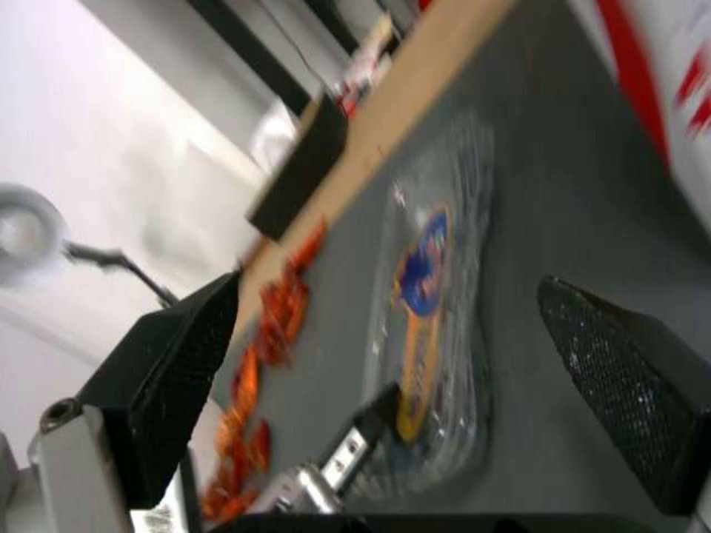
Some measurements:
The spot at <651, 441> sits eight centimetres from the camera.
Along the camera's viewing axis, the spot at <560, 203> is twenty-three centimetres out.
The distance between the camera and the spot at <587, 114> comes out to twenty-four centimetres.
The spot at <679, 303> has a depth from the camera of sixteen centimetres.
